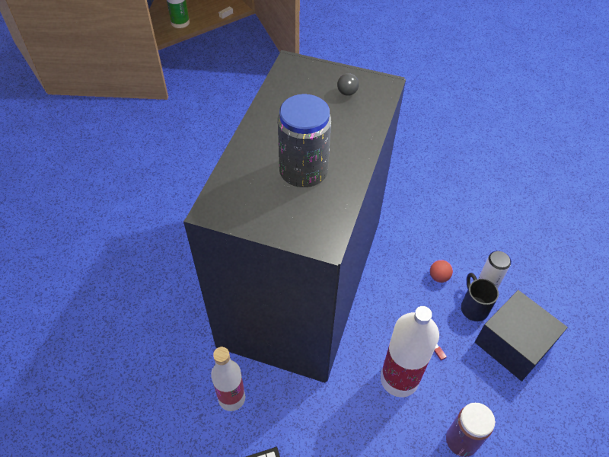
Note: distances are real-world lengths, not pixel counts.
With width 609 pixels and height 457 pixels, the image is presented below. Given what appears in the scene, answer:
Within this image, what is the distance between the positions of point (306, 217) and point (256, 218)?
0.273ft

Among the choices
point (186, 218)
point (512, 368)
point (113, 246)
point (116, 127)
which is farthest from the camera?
point (116, 127)

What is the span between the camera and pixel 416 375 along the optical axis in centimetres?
122.0

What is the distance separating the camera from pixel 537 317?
52.47 inches

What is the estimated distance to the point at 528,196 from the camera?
65.52 inches

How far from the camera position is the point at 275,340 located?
1241 mm

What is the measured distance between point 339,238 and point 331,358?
1.308 feet

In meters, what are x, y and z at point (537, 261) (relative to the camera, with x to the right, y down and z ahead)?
(0.607, 0.086, 1.535)

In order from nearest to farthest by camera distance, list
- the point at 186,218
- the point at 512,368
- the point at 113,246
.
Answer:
1. the point at 186,218
2. the point at 512,368
3. the point at 113,246

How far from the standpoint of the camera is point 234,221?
3.239ft

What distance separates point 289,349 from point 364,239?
0.932 ft

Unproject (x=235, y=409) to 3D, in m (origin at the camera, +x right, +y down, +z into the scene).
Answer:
(-0.151, 0.396, 1.291)

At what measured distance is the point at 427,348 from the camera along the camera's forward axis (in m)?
1.128

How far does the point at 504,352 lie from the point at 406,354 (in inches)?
12.21

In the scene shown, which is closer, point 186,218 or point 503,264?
point 186,218

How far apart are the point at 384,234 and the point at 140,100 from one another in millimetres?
902

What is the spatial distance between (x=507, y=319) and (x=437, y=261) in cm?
22.6

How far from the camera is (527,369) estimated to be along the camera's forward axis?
1.296m

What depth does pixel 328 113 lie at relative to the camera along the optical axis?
0.936 meters

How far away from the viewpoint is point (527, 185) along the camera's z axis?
1689 millimetres

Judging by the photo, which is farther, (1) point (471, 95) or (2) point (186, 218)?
(1) point (471, 95)

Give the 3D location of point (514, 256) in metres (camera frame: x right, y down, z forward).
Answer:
(0.549, 0.073, 1.544)

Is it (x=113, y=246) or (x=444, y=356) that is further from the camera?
(x=113, y=246)
